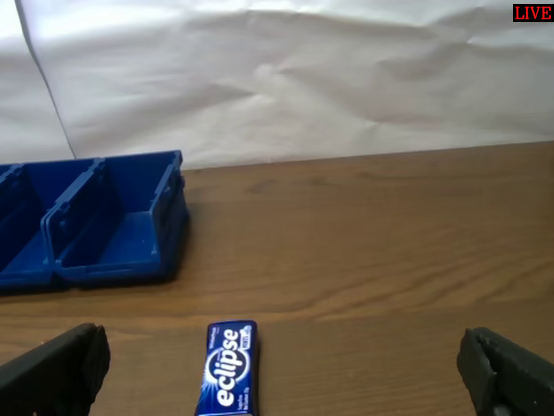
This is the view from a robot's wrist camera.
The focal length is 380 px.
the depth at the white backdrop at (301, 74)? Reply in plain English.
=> The camera is 0.553m from the white backdrop at (301, 74).
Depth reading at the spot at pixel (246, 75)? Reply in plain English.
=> 0.548m, roughly.
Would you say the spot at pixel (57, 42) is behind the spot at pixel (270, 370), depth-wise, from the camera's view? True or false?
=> true
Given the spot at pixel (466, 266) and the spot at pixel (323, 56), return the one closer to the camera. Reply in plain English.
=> The nearer one is the spot at pixel (466, 266).
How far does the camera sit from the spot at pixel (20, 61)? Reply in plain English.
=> 0.520m from the camera.
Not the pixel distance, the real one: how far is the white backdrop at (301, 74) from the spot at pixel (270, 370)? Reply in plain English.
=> About 0.418m.
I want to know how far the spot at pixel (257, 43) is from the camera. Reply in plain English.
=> 0.528m or so.
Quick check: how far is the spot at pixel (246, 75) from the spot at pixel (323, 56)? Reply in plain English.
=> About 0.115m.
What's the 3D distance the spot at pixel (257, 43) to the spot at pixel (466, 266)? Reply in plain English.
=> Approximately 0.392m.
